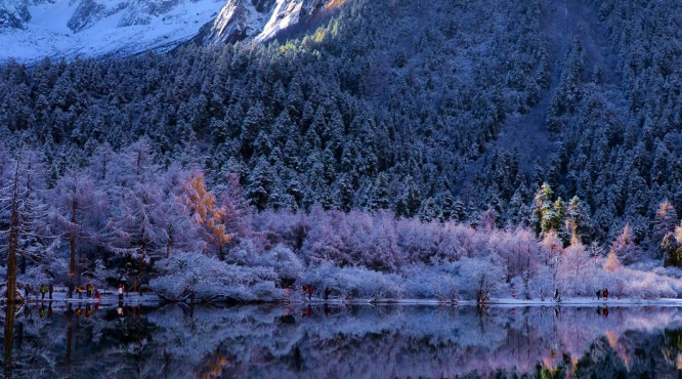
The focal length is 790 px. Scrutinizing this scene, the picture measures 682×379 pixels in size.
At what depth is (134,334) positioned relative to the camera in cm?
4028

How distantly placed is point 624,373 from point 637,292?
185ft

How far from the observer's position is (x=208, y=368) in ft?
91.9

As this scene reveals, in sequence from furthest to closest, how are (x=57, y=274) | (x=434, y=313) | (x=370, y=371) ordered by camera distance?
(x=57, y=274)
(x=434, y=313)
(x=370, y=371)

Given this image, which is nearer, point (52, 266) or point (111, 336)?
point (111, 336)

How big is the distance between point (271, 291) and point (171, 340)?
31415 millimetres

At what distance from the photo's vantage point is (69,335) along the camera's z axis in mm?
38713

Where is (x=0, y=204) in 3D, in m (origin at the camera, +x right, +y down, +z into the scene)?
(-30.71, 1.26, 73.37)

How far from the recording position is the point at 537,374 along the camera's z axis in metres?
26.6

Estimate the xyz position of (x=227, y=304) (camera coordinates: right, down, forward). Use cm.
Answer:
(-942, 960, 6756)

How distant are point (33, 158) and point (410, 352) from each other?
5479 centimetres

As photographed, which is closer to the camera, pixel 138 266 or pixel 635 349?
pixel 635 349

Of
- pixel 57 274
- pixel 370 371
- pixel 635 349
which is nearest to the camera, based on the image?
pixel 370 371

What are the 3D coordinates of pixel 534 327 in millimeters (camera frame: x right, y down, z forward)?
(11484, 8157, 46894)

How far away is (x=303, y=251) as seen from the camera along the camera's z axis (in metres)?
79.8

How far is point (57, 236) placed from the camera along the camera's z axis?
69106 millimetres

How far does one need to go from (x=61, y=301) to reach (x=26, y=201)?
27.2 feet

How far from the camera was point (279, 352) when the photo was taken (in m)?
33.2

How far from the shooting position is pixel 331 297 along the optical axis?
241 ft

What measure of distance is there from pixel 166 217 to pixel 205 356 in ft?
128

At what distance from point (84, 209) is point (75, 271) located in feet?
17.6

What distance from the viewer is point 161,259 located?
225 feet

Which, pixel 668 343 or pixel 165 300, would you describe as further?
pixel 165 300
